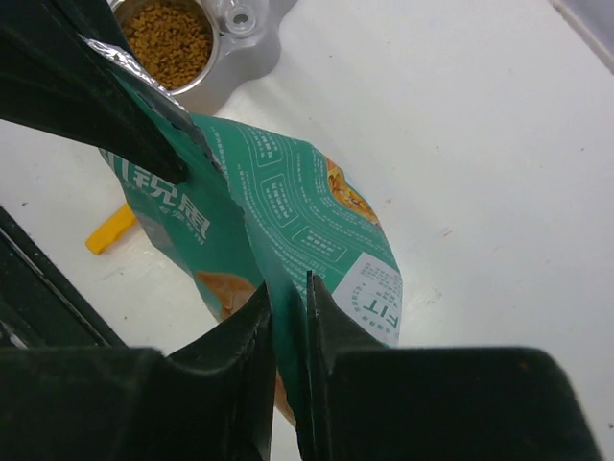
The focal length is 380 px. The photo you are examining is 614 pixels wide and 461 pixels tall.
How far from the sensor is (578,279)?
1.586 feet

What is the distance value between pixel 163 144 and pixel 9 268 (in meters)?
0.454

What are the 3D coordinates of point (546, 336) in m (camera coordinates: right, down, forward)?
(0.304, 0.133, 0.478)

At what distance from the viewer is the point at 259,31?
1.379 ft

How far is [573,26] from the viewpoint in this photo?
49.8 centimetres

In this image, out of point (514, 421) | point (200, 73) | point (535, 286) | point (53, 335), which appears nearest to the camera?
point (514, 421)

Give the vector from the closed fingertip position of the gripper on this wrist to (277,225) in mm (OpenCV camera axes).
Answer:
(-13, -24, 72)

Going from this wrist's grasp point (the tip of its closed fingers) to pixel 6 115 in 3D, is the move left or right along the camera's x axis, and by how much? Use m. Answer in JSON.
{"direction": "left", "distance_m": 0.098}

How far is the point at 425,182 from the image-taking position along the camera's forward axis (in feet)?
1.570

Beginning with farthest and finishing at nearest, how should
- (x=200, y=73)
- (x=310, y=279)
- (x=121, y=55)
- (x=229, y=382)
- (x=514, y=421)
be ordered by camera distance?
(x=200, y=73) → (x=310, y=279) → (x=121, y=55) → (x=229, y=382) → (x=514, y=421)

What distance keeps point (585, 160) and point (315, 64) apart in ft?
1.236

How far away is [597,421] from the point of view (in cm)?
47.6

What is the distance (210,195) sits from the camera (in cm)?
14.2

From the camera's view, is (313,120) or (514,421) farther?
(313,120)

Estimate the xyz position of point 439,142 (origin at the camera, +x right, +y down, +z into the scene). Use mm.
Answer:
(167, -115, 482)

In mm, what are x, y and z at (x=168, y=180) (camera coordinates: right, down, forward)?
(-53, -19, 140)

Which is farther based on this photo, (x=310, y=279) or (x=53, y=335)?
(x=53, y=335)

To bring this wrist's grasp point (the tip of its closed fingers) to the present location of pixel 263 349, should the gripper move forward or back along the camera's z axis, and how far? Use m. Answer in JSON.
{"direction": "back", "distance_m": 0.057}

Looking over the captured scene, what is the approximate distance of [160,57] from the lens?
17.19 inches

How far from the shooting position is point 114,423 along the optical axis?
3.2 cm

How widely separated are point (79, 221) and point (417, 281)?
1.389 ft

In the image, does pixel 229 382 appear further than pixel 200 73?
No

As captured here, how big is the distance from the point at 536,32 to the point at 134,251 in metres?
0.592

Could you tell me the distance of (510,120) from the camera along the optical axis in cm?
48.8

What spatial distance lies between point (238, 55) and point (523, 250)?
0.425 m

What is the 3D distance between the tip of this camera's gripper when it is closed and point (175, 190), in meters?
0.062

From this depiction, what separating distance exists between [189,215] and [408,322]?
1.226ft
